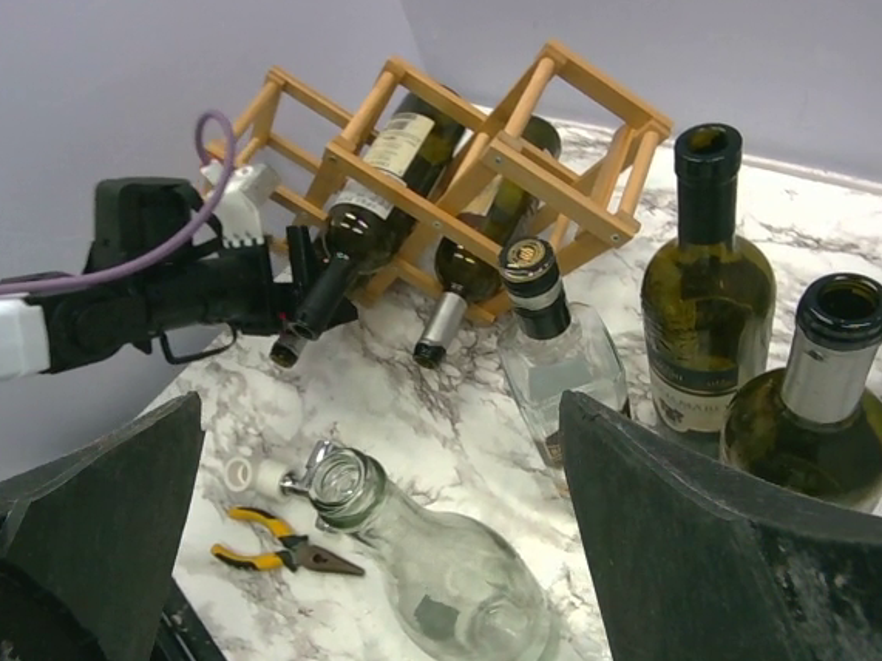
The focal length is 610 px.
Looking down the gripper's axis, how far ahead of the tips is the light-brown wooden lattice wine rack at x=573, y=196 in centimeters? Answer in a sentence. Answer: The remaining forward travel before the fingers are even with the light-brown wooden lattice wine rack is 26.8 centimetres.
Report fingertip-to-dark green wine bottle at x=368, y=230 range. Answer in centimeters. Answer in a sentence. Answer: Distance from the claw tips to the dark green wine bottle at x=368, y=230 is estimated at 40.2 centimetres.
Relative to my fingertips, how far to the side is the light-brown wooden lattice wine rack in centimeters? Answer in a sentence. Answer: Seen from the wrist camera, the light-brown wooden lattice wine rack is offset from the fingertips by 13.0 centimetres to the right.
